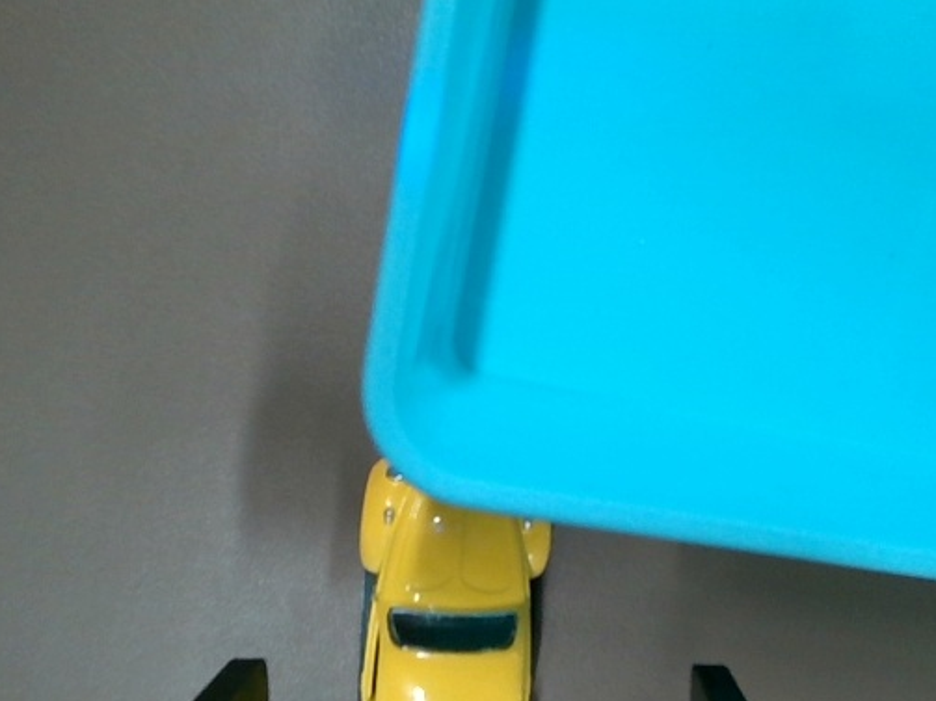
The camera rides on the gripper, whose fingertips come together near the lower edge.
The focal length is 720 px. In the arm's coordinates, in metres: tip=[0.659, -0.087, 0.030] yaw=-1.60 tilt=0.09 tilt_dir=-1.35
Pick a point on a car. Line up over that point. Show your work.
Car: pixel (449, 688)
Where the gripper would land: (484, 660)
Offset right in the image: about -0.009 m
Offset up in the image: about -0.006 m
Image right, in the arm's axes = (cos(yaw), sin(yaw)) = (cos(-1.60), sin(-1.60)) = (-0.029, -1.000)
Image up, in the arm's axes = (-sin(yaw), cos(yaw)) = (1.000, -0.029)
Move = offset right * image right + offset up * image up = -0.009 * (-0.029, -1.000) + (-0.006) * (1.000, -0.029) = (-0.006, 0.009) m
New position = tip + move = (0.659, -0.087) + (-0.006, 0.009) = (0.653, -0.078) m
Distance to move = sqrt((-0.006)^2 + 0.009^2) = 0.011 m
Lined up to begin with (within 0.02 m)? 0.011 < 0.02, so yes
